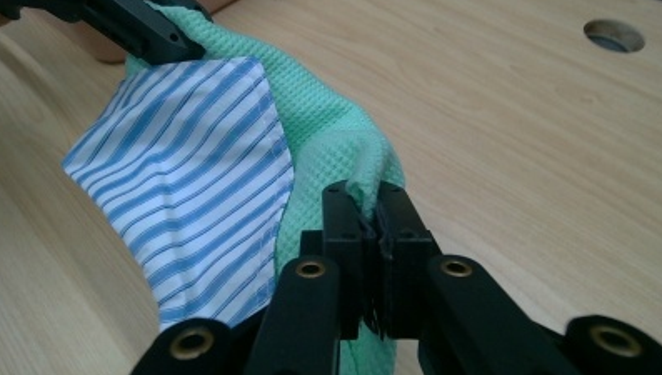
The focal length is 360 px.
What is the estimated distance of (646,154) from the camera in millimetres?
249

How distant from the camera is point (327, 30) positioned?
0.327m

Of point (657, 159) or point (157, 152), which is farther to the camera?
point (657, 159)

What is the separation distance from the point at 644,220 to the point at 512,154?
8.4 centimetres

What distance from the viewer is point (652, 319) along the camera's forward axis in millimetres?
190

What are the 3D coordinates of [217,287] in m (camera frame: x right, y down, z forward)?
(-0.033, 0.029, 0.104)

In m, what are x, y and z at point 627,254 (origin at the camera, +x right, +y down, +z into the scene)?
(0.172, 0.039, 0.209)

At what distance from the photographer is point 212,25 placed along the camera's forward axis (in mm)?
138

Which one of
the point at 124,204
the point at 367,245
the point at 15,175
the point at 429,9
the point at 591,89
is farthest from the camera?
the point at 429,9

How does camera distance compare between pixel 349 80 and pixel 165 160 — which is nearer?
pixel 165 160

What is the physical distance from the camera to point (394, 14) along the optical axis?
0.340 m

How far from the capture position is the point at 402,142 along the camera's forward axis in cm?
25.6

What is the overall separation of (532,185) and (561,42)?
0.551 feet

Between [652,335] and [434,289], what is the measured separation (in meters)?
0.199

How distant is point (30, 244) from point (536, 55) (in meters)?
0.395

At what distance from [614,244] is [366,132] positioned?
7.48 inches

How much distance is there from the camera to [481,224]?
8.68 inches

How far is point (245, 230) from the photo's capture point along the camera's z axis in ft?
0.370

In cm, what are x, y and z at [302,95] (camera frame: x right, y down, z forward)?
(-1.0, -3.3, 13.0)

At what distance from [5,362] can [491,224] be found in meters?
0.271

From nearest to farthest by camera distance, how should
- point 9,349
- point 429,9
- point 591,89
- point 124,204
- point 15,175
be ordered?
point 124,204
point 9,349
point 15,175
point 591,89
point 429,9

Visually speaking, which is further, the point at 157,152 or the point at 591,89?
the point at 591,89

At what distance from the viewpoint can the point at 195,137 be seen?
122mm
